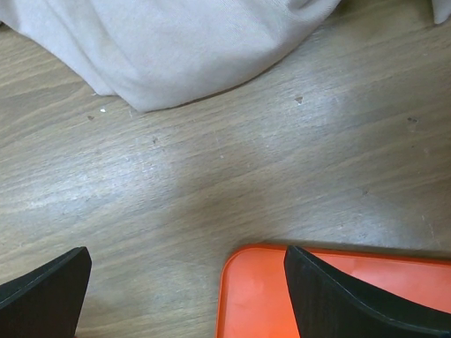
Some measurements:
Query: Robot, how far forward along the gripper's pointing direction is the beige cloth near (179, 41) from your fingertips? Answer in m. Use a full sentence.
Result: The forward distance from the fingertips along the gripper's pointing direction to the beige cloth near (179, 41) is 0.096 metres.
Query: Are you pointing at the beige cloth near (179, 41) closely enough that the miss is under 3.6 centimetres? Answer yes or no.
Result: no
